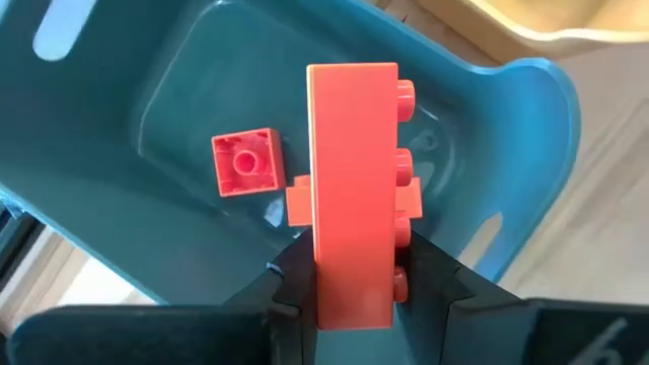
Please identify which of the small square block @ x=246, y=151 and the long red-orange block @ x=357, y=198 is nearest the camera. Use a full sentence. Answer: Between the small square block @ x=246, y=151 and the long red-orange block @ x=357, y=198, the one closer to the camera is the long red-orange block.
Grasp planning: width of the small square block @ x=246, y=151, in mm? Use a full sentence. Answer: The width of the small square block @ x=246, y=151 is 35 millimeters.
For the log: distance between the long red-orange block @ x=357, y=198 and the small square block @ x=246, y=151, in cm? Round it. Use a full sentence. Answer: The distance of the long red-orange block @ x=357, y=198 from the small square block @ x=246, y=151 is about 11 centimeters.
